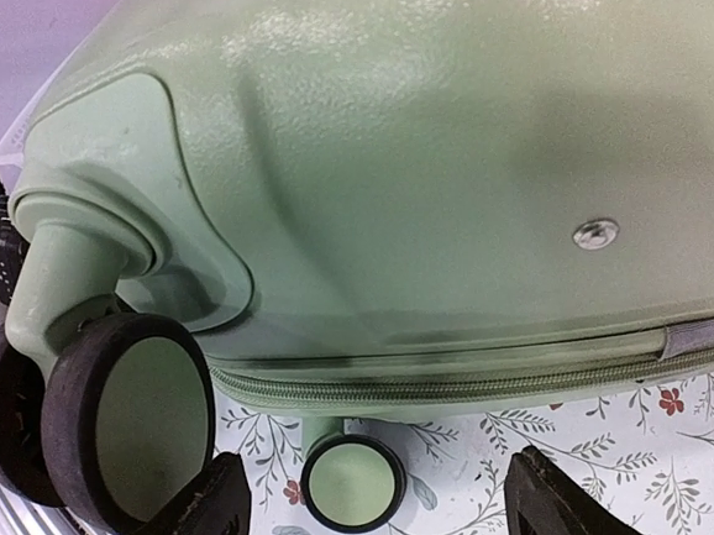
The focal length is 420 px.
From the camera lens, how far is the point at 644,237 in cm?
7.5

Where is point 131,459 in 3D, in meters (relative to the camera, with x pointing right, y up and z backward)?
(-0.048, -0.040, -0.074)

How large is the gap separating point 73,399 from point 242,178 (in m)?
0.052

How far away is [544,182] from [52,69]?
840 millimetres

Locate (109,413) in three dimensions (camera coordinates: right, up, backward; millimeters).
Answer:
(-48, -28, -69)

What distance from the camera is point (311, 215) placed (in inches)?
2.99

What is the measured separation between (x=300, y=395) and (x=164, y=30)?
12.9 centimetres

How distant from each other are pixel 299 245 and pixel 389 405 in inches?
3.54

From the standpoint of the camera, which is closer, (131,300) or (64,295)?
(64,295)

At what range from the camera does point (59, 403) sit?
6.3 cm

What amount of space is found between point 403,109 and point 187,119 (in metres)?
0.036

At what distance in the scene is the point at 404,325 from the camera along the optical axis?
0.367 feet

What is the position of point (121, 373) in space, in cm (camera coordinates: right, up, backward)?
(-4.7, -2.1, -7.4)

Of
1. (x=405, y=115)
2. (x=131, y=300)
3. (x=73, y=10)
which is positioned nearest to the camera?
(x=405, y=115)

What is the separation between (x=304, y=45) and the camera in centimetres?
5.7

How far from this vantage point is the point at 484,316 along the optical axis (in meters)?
0.106

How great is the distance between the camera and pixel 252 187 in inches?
2.77

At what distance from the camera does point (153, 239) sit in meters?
0.087

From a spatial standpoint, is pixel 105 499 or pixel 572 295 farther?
pixel 572 295

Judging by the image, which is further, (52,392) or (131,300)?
(131,300)

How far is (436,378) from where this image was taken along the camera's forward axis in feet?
0.449

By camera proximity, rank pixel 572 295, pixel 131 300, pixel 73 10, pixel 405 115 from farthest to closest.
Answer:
pixel 73 10
pixel 131 300
pixel 572 295
pixel 405 115
